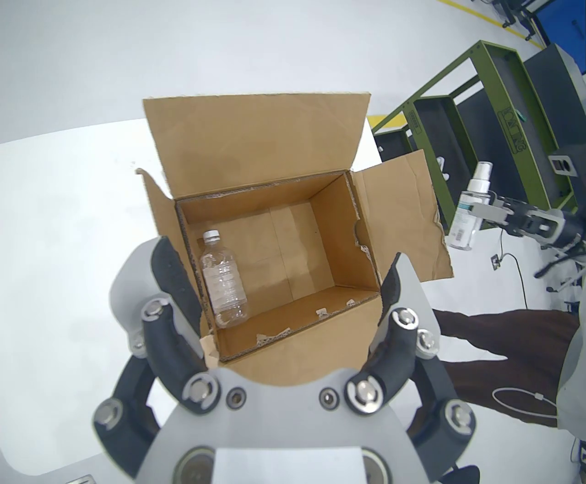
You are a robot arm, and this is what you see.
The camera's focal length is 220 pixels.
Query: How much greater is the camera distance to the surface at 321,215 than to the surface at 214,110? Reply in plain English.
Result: It's 273 millimetres farther away.
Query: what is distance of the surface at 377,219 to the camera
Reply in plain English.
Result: It's roughly 394 millimetres from the lens.
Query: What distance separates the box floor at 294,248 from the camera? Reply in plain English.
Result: Estimated at 515 millimetres.
